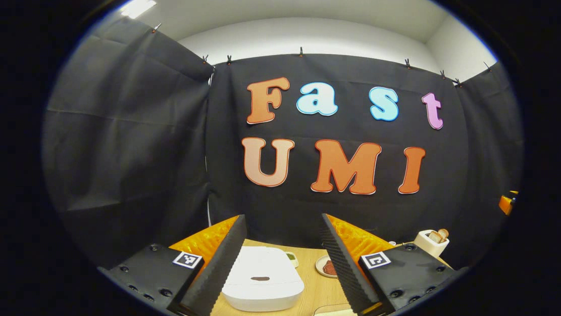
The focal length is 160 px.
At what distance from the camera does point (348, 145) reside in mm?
766

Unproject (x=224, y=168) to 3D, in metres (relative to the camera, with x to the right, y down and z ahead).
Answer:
(-0.351, 0.075, 0.978)

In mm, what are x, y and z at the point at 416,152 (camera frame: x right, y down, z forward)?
(724, -21, 635)

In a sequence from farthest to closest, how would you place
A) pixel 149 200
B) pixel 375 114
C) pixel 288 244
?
pixel 288 244 > pixel 375 114 > pixel 149 200

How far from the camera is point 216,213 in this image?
0.99 meters

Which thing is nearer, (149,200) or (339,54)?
(149,200)

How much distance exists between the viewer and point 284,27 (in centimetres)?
88.3

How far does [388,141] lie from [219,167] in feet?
3.29

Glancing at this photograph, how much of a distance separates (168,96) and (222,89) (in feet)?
1.33

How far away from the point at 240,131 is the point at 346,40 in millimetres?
1077

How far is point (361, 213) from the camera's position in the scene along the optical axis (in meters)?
0.73

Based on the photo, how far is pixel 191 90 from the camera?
2.774ft

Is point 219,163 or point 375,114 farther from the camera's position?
point 219,163

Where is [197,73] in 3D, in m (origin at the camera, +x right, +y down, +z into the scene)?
(-0.582, -0.660, 0.867)

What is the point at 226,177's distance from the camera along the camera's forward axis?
0.98 meters

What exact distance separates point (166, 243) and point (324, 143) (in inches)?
42.68

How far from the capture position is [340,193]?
0.78 meters

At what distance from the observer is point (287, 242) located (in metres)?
0.86

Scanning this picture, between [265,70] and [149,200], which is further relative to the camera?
[265,70]

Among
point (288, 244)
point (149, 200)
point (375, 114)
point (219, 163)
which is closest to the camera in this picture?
point (149, 200)

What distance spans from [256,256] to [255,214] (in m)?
0.48

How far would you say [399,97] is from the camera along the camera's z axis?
2.213ft

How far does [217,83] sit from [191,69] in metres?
0.24
